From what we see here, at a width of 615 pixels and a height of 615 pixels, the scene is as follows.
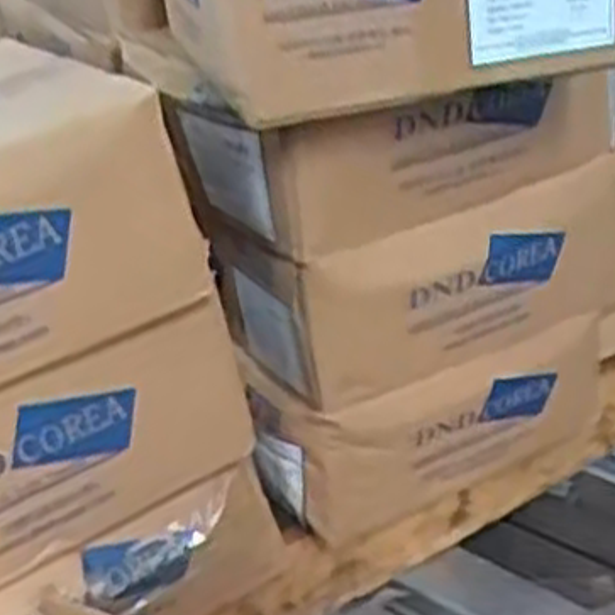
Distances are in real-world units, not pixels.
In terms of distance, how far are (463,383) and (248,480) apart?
7.83 inches

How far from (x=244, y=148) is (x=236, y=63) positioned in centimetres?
10.1

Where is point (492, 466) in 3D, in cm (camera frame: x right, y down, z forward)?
(16.2, 13.9, 106.7)

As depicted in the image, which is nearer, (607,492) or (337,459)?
(337,459)

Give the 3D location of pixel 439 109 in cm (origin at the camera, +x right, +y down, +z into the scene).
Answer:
(9.1, -13.4, 85.3)

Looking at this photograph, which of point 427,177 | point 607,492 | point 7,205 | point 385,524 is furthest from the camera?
point 607,492

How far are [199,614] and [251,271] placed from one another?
0.258 metres

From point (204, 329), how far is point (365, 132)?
173mm

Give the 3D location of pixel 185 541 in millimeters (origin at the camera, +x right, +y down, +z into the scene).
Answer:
(-85, 162, 857)

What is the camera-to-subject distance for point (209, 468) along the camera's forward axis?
86.7 centimetres

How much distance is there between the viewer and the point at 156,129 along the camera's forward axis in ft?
2.425

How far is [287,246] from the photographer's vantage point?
0.869 m

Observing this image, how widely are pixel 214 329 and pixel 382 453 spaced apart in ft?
0.683

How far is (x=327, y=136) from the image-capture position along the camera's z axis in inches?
32.38

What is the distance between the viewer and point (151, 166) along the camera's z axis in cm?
73.4

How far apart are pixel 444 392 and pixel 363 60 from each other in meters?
0.328

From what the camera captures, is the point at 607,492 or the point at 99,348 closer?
the point at 99,348

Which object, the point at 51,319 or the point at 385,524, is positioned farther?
the point at 385,524

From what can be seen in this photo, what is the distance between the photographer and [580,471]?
1.190m

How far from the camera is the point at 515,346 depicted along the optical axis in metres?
1.013

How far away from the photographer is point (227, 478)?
882 mm

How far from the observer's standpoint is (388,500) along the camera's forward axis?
3.279 ft

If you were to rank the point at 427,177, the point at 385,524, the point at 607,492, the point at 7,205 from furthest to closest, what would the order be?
the point at 607,492
the point at 385,524
the point at 427,177
the point at 7,205
